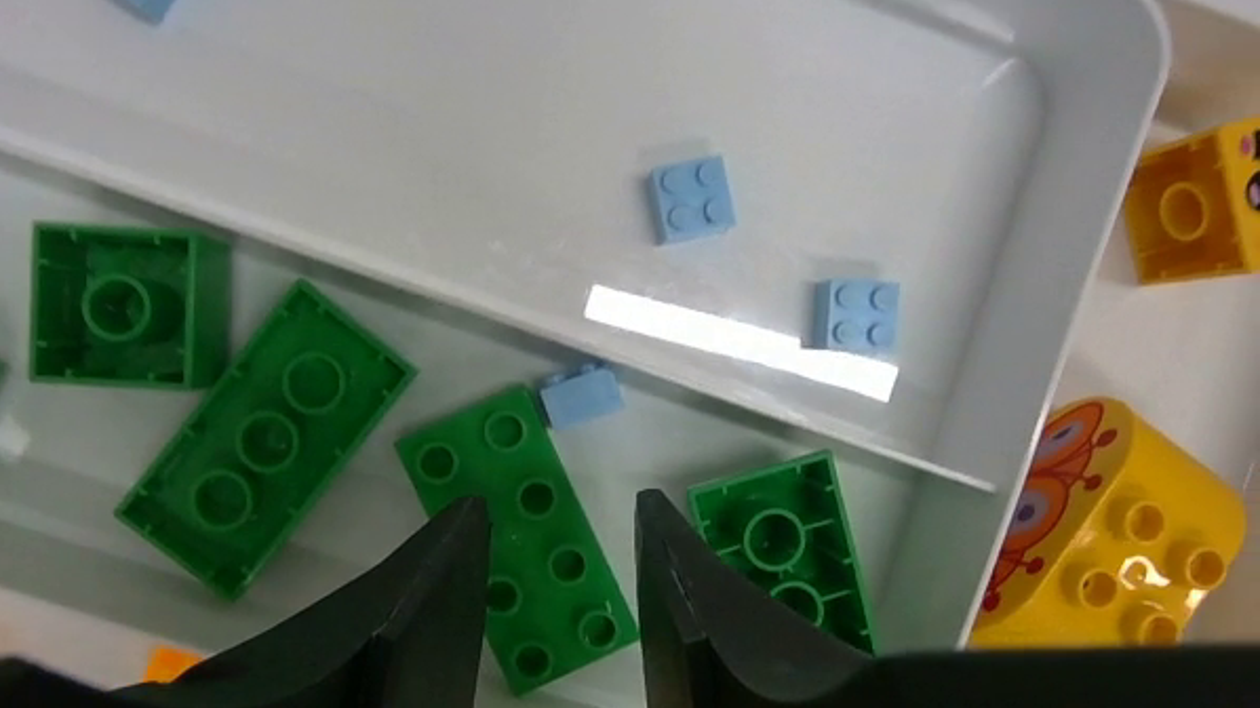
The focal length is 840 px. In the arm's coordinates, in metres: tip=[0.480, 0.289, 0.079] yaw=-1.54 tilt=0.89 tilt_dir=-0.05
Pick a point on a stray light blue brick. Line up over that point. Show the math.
Stray light blue brick: at (578, 397)
Where the gripper would land: (553, 492)
Offset right in the image ≈ 0.006 m
Offset up in the image ≈ 0.021 m
Image right, in the arm's axes = (cos(yaw), sin(yaw)) = (cos(-1.54), sin(-1.54)) = (0.031, -1.000)
Image up, in the arm's axes = (-sin(yaw), cos(yaw)) = (1.000, 0.031)
Move = offset right × image right + offset up × image up = 0.006 × (0.031, -1.000) + 0.021 × (1.000, 0.031) = (0.021, -0.005) m
New position = tip + move = (0.480, 0.289) + (0.021, -0.005) = (0.501, 0.284) m
Distance to move = √(0.021² + (-0.005)²) = 0.022 m
Lined up already (within 0.02 m)? 0.022 ≥ 0.02, so no
